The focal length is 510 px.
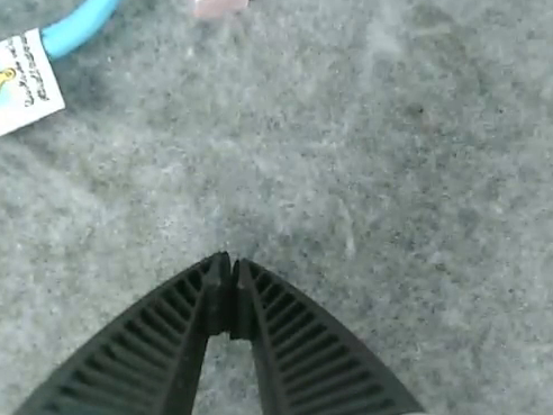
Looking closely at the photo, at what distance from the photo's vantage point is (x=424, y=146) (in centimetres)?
14.4

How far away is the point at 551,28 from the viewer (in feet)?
0.493

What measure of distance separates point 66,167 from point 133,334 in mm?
57

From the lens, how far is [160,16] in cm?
13.9

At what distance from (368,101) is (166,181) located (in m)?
0.061

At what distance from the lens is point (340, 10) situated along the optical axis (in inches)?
5.69

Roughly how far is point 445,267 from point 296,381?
2.78 inches

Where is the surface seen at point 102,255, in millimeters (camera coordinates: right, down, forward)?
(-46, 13, 134)

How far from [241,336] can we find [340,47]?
0.084 meters

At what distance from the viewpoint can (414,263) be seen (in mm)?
142

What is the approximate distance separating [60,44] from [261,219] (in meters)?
0.068

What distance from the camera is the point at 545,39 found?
0.150m

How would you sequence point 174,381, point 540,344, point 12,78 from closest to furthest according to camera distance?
point 174,381 < point 12,78 < point 540,344

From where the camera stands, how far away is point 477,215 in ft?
0.474

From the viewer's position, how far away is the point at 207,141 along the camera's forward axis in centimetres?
13.8

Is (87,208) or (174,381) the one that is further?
(87,208)

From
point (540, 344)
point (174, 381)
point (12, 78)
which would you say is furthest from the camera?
point (540, 344)

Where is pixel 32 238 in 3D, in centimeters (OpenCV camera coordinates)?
(-6.4, 0.8, 13.3)

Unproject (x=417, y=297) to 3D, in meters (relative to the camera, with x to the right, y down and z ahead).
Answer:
(0.039, 0.025, 0.142)

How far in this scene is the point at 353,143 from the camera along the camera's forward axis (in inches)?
5.61

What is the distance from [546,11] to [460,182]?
0.059 metres

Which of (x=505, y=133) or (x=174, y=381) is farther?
(x=505, y=133)
